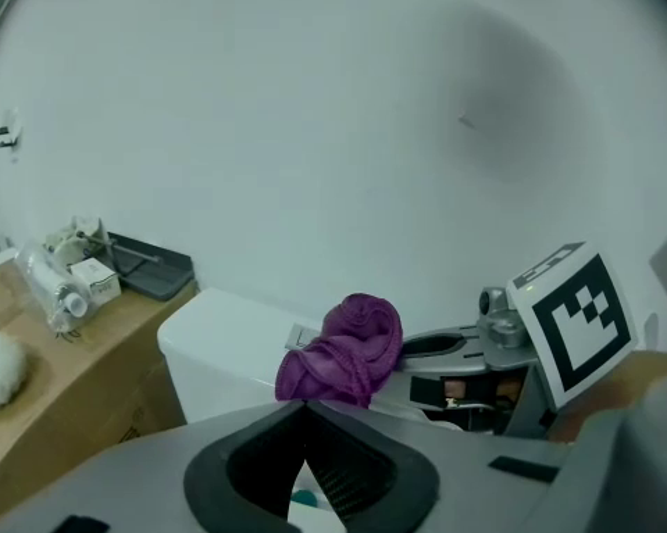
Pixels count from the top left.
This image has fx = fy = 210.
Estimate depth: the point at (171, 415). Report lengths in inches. 13.7 in
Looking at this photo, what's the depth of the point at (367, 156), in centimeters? 29.8 cm
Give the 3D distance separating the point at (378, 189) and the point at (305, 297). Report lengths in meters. 0.224 m
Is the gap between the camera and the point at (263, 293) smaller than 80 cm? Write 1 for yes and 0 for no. 1
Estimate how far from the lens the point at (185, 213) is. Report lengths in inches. 13.6 in
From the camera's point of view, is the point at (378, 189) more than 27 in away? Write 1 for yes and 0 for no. 0
